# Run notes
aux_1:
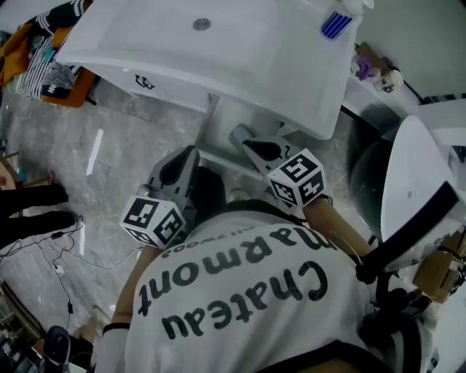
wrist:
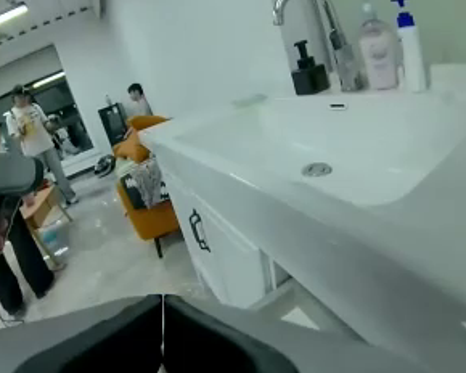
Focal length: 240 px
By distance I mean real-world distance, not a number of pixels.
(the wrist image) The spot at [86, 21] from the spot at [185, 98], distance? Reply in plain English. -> Somewhere around 304.5 cm.
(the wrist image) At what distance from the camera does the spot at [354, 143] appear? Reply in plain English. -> 52.7 cm.
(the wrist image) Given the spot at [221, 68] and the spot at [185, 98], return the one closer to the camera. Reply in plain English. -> The spot at [221, 68] is closest.
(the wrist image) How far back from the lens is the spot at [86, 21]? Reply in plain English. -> Approximately 293.1 cm.
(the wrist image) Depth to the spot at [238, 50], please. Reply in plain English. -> Estimated at 94.1 cm.
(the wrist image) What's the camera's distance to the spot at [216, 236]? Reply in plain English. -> Maybe 54.6 cm.
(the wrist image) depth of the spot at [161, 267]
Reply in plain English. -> Looks like 131.8 cm.
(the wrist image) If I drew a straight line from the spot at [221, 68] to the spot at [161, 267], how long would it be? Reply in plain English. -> About 112.5 cm, straight-line.
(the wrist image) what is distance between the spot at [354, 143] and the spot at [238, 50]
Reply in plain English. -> Around 66.5 cm, point to point.
